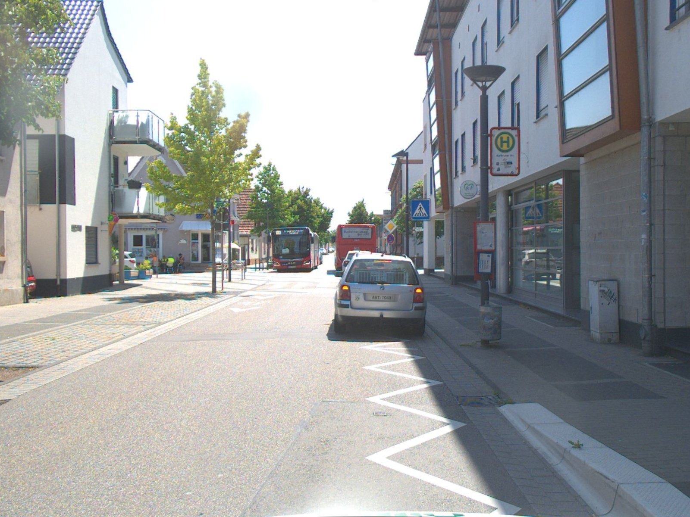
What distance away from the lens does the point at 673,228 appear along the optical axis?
31.9ft

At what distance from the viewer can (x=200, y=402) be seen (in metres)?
7.07

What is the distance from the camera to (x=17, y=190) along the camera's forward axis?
20861 mm

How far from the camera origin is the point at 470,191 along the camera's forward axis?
23.5 m

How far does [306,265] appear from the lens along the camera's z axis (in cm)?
4660

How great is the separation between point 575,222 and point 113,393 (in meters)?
11.4

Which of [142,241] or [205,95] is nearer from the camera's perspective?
[205,95]

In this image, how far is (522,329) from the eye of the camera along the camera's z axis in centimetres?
1327

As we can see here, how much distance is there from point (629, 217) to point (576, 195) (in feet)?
16.3

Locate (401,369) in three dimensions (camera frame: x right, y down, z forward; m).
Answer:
(0.74, 1.39, 9.16)

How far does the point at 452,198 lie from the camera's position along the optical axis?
97.7ft

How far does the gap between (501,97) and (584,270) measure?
8.90m

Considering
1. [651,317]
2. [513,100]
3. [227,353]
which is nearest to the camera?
[651,317]

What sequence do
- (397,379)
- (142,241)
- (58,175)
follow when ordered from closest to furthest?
(397,379) < (58,175) < (142,241)

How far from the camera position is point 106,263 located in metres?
28.7

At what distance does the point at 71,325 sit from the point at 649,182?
11990 mm

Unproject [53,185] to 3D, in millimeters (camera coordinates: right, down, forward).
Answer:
(-10086, -2423, 24521)

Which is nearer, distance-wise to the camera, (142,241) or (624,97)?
(624,97)

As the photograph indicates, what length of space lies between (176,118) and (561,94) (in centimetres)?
1666

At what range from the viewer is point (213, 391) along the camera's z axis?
759cm

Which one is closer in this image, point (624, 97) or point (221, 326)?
point (624, 97)

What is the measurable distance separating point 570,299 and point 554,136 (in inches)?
141

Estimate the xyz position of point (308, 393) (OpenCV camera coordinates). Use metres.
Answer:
(-0.39, 1.37, 7.46)
